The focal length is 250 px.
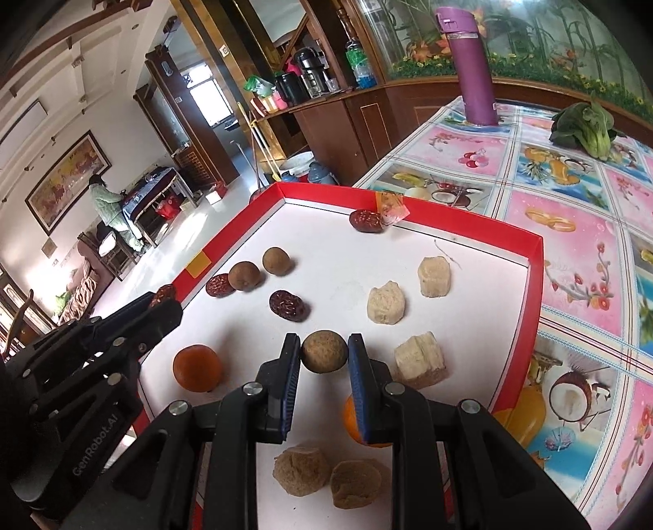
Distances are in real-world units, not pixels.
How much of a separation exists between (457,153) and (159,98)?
4579 millimetres

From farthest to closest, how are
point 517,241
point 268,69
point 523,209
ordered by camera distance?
point 268,69 > point 523,209 > point 517,241

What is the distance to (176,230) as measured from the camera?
2906mm

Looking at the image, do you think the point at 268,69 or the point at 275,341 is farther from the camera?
the point at 268,69

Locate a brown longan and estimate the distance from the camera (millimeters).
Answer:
[324,350], 112 millimeters

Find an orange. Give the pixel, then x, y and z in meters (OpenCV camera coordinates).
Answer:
[197,368], at (-0.080, 0.059, 0.137)

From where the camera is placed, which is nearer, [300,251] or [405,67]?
[300,251]

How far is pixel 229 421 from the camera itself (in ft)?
0.199

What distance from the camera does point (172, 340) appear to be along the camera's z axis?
19.9 centimetres

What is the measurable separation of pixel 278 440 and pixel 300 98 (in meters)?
1.705

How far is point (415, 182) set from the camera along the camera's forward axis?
245 mm

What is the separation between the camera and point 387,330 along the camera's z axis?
144mm

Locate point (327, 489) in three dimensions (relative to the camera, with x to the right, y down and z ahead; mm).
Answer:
(2, 106, 92)

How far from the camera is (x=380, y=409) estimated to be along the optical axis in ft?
0.238

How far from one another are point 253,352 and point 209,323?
6.0 cm

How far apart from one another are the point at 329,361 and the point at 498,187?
235 mm

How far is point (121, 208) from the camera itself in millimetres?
2535

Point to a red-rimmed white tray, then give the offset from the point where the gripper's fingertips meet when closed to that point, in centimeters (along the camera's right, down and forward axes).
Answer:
(539,261), offset (12.9, -4.5, -2.0)

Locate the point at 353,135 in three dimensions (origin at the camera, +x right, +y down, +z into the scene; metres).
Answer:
(0.170, -0.791, 1.260)

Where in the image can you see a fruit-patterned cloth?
[571,196]

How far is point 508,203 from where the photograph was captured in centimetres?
18.1
